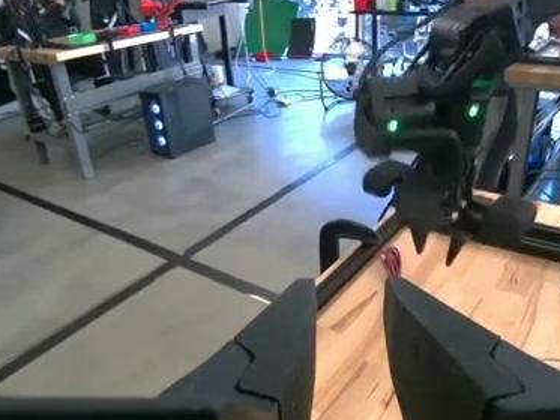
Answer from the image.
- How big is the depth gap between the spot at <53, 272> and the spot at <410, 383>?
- by 241 cm
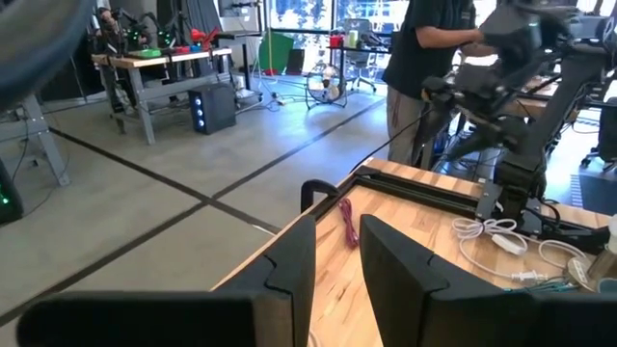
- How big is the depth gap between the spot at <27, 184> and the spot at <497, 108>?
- by 216 cm
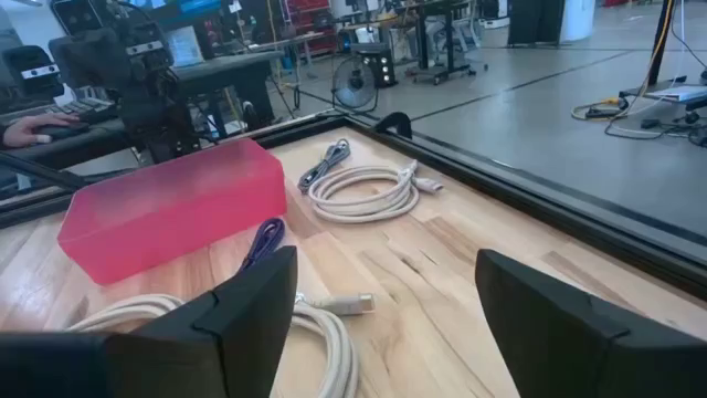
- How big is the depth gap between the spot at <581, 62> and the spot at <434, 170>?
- by 398 cm
